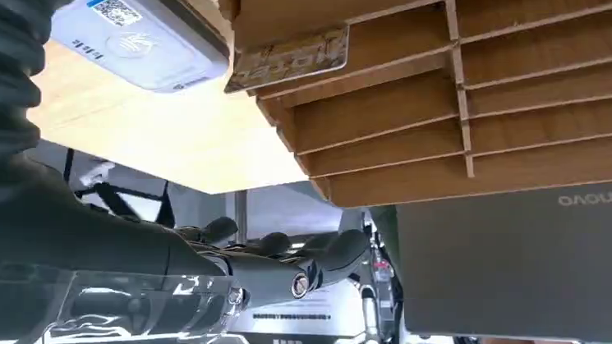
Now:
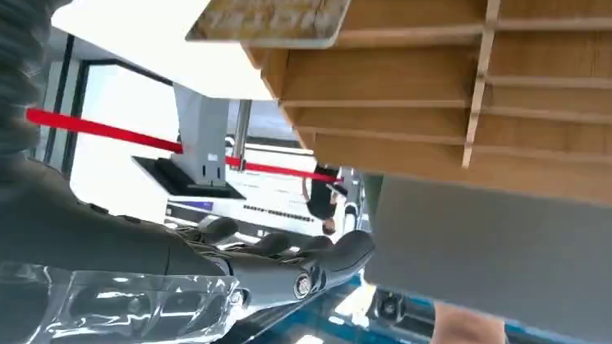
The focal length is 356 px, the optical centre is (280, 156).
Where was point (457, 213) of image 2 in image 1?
[477, 241]
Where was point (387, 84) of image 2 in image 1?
[385, 116]
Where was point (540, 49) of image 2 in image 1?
[499, 58]
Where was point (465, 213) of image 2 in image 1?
[483, 238]
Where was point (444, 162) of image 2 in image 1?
[451, 179]
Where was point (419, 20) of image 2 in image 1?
[401, 53]
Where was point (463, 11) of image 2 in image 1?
[431, 40]
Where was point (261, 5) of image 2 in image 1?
[280, 57]
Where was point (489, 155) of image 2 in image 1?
[488, 160]
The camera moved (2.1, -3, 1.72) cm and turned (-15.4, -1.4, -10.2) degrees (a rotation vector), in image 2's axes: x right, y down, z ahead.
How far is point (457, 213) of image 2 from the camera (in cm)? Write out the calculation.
Same point in image 1: (477, 241)
Lens distortion: small
With the camera's turn undone = (477, 241) rotated by (15.4, 1.4, 10.2) degrees = (471, 178)
Disparity in y = 178 − 213 = -35 px
Pixels from centre = 178 − 156 = 22 px
Depth = (focal length × move down − pixels from centre × move ahead) ÷ disparity = (356 × (-3) − 22 × 1.72) ÷ (-35) = (-1068 − 37.84) ÷ (-35) = -1105.84 ÷ (-35) = 31.6 cm
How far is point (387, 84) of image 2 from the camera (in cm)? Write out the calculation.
Same point in image 1: (385, 116)
Lens distortion: small
With the camera's turn undone = (385, 116) rotated by (15.4, 1.4, 10.2) degrees = (416, 36)
Disparity in y = 36 − 84 = -48 px
Pixels from centre = 36 − 156 = -120 px
Depth = (focal length × move down − pixels from centre × move ahead) ÷ disparity = (356 × (-3) − (-120) × 1.72) ÷ (-48) = (-1068 − (-206.4)) ÷ (-48) = -861.6 ÷ (-48) = 17.9 cm
